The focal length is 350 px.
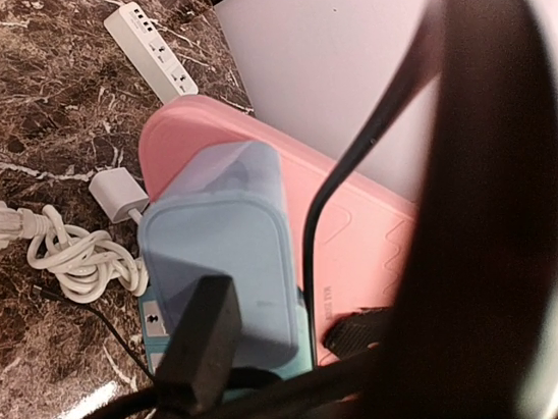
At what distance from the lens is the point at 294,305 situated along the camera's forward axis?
0.217 feet

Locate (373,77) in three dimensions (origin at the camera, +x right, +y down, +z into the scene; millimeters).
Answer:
(193, -262, 655)

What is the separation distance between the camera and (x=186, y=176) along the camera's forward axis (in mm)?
72

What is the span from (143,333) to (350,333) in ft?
0.803

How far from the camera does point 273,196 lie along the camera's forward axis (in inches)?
2.48

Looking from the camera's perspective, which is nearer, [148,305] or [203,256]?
[203,256]

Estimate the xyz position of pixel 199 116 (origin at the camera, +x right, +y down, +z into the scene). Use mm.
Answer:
(-22, -26, 93)

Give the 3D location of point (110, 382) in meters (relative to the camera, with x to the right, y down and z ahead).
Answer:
(-0.143, 0.152, 0.253)

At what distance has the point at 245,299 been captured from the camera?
6.5 cm

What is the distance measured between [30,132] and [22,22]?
12.4 cm

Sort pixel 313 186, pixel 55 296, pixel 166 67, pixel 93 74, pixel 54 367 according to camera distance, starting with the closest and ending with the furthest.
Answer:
pixel 313 186 → pixel 54 367 → pixel 55 296 → pixel 93 74 → pixel 166 67

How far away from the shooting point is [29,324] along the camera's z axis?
20.5cm

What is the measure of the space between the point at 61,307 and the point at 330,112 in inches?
24.11

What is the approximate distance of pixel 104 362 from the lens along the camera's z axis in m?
0.255

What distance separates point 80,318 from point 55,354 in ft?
0.131

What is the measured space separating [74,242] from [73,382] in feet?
0.380

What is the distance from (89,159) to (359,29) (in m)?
0.585

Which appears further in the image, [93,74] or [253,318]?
[93,74]

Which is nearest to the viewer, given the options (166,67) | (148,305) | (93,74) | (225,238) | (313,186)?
(225,238)

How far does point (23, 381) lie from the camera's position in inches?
7.30

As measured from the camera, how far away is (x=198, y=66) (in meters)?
0.533

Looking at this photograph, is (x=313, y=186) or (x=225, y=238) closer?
(x=225, y=238)

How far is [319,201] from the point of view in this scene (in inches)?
4.22
